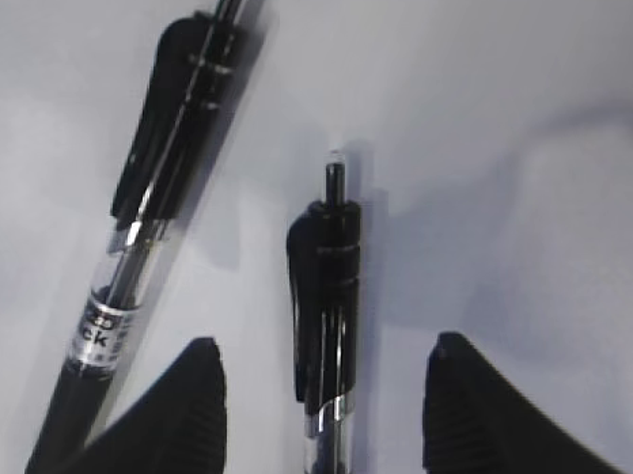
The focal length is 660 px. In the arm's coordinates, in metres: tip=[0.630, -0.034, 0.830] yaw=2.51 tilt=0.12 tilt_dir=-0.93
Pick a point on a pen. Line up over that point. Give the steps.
Pen: at (325, 234)
Where the gripper would land: (329, 292)
Gap right in the image ≈ -0.001 m
Gap up in the image ≈ 0.013 m
Image right, in the arm's axes = (cos(yaw), sin(yaw)) = (cos(2.51), sin(2.51)) = (-0.807, 0.590)
Image up, in the arm's axes = (-sin(yaw), cos(yaw)) = (-0.590, -0.807)
Move = gap right · image right + gap up · image up = -0.001 · (-0.807, 0.590) + 0.013 · (-0.590, -0.807) = (-0.007, -0.011) m
New position = tip + move = (0.630, -0.034) + (-0.007, -0.011) = (0.623, -0.045) m
Length of the move = √((-0.007)² + (-0.011)²) = 0.013 m
Lined up before moving (within 0.02 m)? 0.013 < 0.02, so yes
